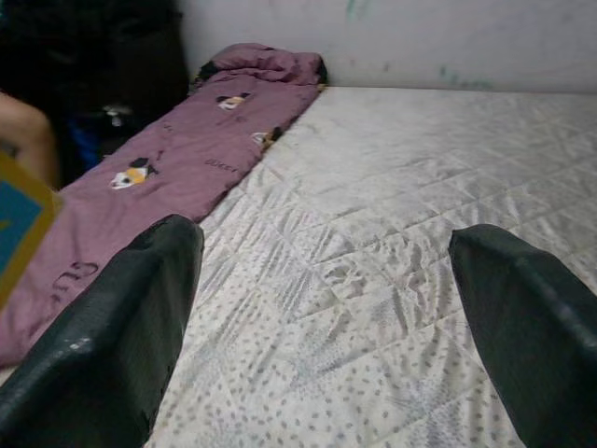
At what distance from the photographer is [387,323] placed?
20.90 inches

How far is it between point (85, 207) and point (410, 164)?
0.726m

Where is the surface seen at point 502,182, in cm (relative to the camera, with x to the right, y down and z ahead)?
(42.3, -7.9, 78.4)

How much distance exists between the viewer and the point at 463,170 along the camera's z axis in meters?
0.832

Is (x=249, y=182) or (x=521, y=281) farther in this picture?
(x=249, y=182)

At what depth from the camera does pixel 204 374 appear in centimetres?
49.2

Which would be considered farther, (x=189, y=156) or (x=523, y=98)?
(x=523, y=98)

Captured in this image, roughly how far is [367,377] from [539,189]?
550 mm

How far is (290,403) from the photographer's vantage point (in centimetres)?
45.2

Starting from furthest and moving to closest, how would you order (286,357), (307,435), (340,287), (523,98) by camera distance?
(523,98) > (340,287) > (286,357) > (307,435)

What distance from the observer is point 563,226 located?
661 mm

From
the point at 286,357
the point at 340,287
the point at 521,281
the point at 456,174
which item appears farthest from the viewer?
the point at 456,174

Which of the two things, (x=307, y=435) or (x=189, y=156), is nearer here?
(x=307, y=435)

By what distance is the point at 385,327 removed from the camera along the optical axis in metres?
0.525

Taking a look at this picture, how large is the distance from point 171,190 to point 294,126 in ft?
1.395

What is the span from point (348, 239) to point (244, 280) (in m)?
0.197

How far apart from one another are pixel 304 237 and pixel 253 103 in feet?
2.119

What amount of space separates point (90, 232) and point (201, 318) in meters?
0.331

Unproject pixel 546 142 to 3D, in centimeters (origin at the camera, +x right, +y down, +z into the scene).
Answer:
(59.5, -18.8, 90.7)

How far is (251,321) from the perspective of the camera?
1.816 feet

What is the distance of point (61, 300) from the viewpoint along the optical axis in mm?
585

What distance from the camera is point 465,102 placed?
1.140m

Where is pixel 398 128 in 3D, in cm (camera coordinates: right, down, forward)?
(27.2, -24.9, 102.6)
